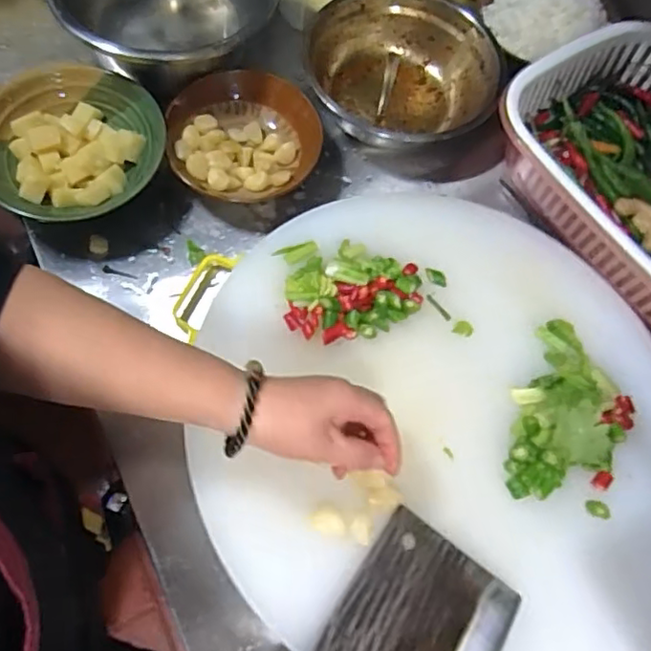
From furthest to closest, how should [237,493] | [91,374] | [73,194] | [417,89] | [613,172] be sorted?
[417,89], [613,172], [73,194], [237,493], [91,374]

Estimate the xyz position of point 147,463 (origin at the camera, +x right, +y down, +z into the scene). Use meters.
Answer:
(-0.156, 0.114, 0.529)

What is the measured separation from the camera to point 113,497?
112.3 cm

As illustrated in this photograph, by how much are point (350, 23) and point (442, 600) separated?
22.17 inches

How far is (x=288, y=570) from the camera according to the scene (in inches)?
19.22

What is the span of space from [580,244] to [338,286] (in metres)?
0.24

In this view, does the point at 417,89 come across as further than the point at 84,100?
Yes

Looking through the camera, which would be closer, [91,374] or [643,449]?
[91,374]

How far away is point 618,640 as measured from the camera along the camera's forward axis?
503mm

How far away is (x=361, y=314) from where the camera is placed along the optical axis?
549mm

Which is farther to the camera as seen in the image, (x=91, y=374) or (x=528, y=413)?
(x=528, y=413)

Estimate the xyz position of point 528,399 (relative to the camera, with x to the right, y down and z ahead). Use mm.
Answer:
(162, 54, 554)

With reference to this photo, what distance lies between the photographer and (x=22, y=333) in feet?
1.11

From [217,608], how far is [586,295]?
0.41 meters

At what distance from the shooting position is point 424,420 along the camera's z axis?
1.791 ft

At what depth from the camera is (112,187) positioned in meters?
0.55

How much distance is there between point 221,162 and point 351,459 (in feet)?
1.03

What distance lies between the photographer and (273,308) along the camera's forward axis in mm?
550

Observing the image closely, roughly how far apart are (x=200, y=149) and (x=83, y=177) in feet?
0.40

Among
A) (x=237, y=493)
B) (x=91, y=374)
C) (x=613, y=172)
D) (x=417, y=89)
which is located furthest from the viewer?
(x=417, y=89)

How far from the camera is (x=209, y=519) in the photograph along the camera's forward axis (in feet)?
1.61

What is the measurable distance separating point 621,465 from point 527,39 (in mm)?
430

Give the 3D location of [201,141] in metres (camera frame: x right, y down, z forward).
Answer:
(-0.129, -0.191, 0.589)
